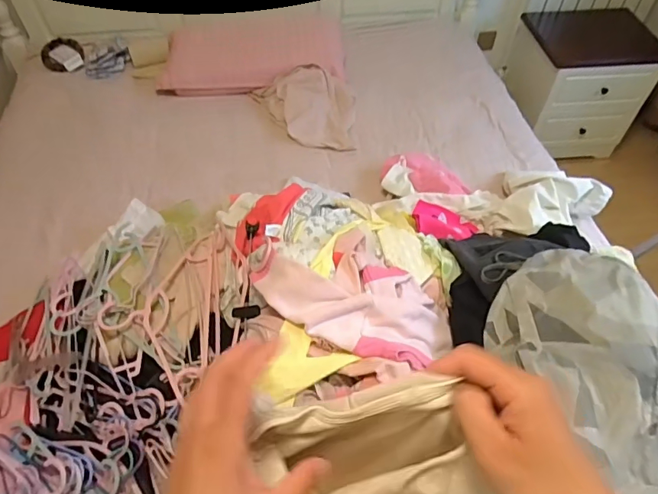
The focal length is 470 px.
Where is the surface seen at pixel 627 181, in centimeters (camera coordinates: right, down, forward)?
(132.8, -29.1, 211.4)

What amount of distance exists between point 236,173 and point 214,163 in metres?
0.088

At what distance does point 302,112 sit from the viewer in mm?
1522

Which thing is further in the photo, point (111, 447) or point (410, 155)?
point (410, 155)

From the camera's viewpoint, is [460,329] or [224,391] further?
[460,329]

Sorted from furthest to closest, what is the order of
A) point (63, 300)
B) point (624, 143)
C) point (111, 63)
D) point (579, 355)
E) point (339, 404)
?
point (624, 143) → point (111, 63) → point (63, 300) → point (579, 355) → point (339, 404)

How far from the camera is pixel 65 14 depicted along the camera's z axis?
5.796 ft

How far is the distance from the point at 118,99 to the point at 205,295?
3.330 feet

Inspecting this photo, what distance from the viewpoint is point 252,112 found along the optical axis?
1.571m

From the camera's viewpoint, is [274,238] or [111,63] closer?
[274,238]

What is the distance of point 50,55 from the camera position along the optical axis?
1676mm

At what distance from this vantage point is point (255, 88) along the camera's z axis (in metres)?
1.639

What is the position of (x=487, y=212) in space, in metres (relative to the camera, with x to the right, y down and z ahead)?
(0.412, -0.088, 1.227)

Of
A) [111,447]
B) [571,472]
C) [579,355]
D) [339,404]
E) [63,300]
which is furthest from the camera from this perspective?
[63,300]

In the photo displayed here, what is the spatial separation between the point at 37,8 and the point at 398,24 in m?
1.351

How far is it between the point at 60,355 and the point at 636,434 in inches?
39.07

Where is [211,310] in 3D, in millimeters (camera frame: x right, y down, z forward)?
(-225, 122, 899)

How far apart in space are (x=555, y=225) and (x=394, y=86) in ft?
2.884

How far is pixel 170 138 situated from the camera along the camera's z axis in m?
1.520

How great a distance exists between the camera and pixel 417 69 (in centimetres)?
180.2

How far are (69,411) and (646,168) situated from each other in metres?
2.322

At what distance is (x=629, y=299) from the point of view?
75.9 centimetres

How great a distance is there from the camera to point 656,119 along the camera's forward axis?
2158 millimetres
